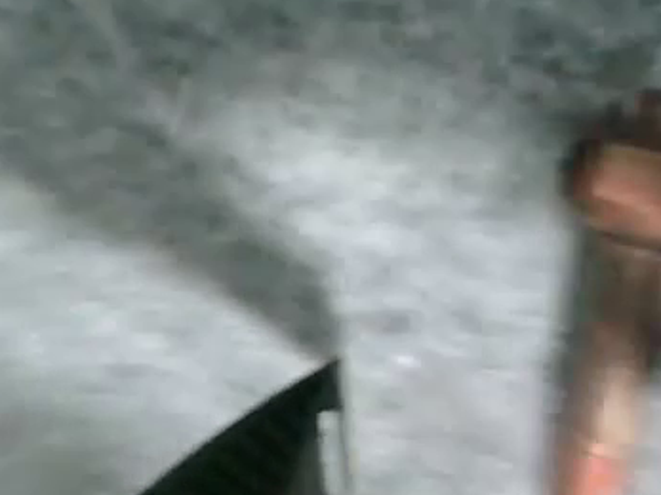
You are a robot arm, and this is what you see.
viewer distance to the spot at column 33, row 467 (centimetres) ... 16.0
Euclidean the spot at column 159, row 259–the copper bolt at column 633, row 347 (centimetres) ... 6.9
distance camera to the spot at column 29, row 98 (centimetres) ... 11.6
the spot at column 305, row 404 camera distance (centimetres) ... 12.3
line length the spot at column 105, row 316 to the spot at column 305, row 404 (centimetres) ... 3.6
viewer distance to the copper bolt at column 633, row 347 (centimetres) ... 11.4
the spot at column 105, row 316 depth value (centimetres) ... 13.6
